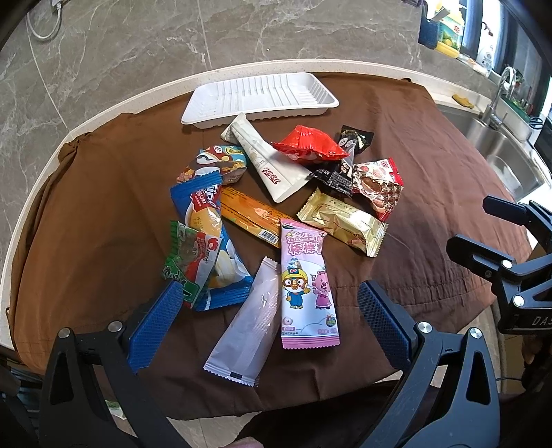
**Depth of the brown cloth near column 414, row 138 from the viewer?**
32.2 centimeters.

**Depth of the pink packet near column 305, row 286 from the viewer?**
18.8 centimeters.

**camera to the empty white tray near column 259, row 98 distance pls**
44.1 centimeters.

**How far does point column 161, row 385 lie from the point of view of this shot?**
15.4 centimeters.

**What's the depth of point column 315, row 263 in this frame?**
20.4 centimeters.

